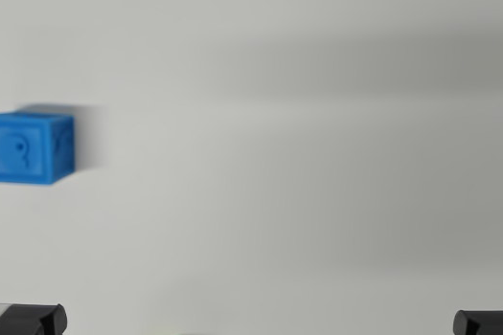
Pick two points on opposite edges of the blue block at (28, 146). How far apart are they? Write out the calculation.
True span ~ 5.8 cm
Edge pixels: (28, 112), (28, 184)
Apparent span = 184 - 112 = 72 px
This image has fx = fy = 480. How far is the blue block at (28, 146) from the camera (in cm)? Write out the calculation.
Depth = focal length * true span / apparent span = 480 * 5.8 / 72 = 38.7 cm
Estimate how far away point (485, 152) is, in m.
0.440
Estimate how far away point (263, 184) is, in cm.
44.5
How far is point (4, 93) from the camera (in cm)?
42.9
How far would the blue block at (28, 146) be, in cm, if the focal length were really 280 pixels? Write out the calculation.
Depth = focal length * true span / apparent span = 280 * 5.8 / 72 = 22.6 cm
